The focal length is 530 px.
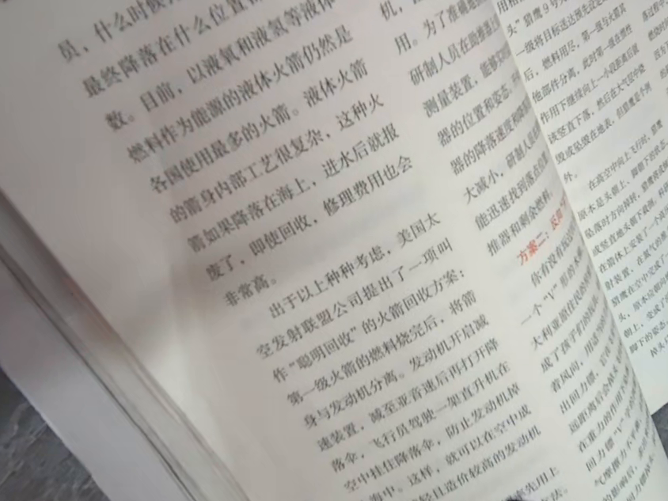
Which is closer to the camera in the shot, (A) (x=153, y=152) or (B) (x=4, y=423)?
(A) (x=153, y=152)

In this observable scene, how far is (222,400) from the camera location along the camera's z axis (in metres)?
0.17

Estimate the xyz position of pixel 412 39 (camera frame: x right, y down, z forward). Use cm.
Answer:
(2.1, -5.1, 13.2)

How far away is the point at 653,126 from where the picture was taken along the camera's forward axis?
0.21 metres

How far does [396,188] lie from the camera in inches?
5.55

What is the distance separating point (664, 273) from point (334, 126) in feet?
0.59

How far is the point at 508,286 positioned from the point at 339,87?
7.4 cm

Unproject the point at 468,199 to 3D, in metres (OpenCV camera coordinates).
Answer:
(0.038, -0.013, 0.145)

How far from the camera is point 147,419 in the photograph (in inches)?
6.81

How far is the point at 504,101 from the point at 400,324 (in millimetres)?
67

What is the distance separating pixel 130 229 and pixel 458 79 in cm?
9.5

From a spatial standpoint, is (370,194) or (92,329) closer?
(370,194)

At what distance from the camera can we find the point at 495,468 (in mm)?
173

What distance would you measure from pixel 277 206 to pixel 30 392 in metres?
0.09

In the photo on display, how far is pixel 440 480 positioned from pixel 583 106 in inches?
5.55

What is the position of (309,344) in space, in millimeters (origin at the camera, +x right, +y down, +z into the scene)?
(-6, 25, 158)

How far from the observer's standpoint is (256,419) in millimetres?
169

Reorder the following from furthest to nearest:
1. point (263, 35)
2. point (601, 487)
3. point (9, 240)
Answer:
point (601, 487)
point (9, 240)
point (263, 35)

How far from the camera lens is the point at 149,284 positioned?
0.515 feet

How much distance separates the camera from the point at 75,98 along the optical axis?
0.14m

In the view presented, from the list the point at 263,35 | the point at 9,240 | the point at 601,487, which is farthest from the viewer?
the point at 601,487

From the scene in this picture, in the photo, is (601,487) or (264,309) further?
(601,487)

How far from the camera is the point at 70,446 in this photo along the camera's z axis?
0.17 m
